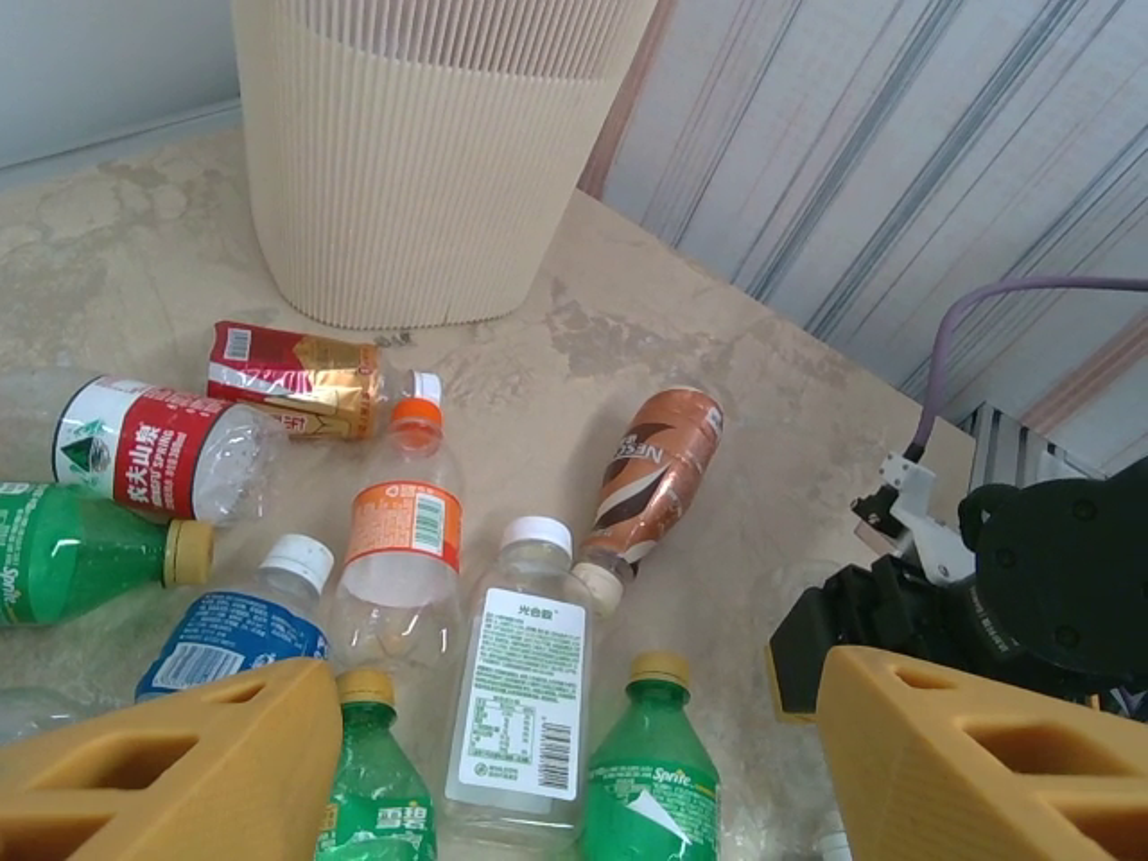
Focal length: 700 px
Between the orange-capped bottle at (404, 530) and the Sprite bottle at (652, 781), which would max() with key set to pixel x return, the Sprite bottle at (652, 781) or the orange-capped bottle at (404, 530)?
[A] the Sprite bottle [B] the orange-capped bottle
[A] the Sprite bottle
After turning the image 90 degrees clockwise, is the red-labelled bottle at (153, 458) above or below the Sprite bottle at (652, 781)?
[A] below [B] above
[B] above
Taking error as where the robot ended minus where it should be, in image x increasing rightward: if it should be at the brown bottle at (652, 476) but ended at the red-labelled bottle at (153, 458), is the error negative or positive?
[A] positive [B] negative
[B] negative
